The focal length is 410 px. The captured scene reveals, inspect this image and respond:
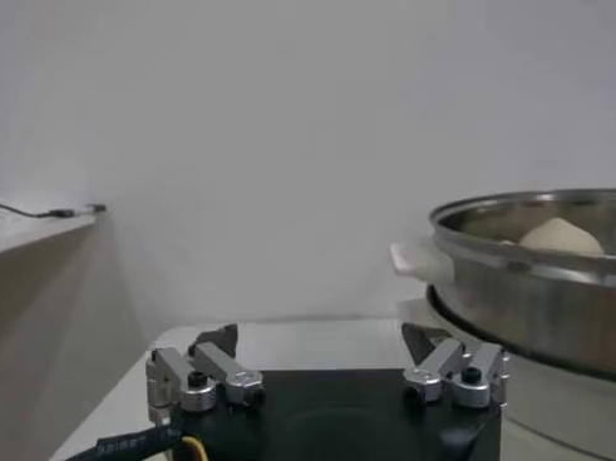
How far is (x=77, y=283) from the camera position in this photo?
27.99 inches

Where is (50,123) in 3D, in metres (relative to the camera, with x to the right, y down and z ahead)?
(-0.420, -0.175, 0.661)

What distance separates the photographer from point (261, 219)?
2.203ft

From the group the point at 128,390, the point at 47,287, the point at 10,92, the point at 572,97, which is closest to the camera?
the point at 128,390

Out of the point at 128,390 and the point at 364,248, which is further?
the point at 364,248

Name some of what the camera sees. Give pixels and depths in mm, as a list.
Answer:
- steamer (572, 301): 239 mm

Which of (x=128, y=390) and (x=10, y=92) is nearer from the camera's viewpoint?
(x=128, y=390)

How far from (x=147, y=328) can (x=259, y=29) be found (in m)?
0.529

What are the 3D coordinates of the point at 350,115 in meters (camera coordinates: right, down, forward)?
(0.064, -0.174, 0.629)

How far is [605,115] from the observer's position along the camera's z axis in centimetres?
60.6

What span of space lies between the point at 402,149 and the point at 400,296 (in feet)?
0.779

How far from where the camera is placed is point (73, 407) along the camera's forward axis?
76.0 cm

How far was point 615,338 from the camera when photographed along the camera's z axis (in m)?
0.229

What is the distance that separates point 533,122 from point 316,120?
0.321m

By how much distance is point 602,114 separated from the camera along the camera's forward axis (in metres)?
0.606

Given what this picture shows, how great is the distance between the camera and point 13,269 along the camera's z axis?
71.1 centimetres

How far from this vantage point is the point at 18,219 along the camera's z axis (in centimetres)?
61.9

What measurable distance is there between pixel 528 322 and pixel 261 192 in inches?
18.49
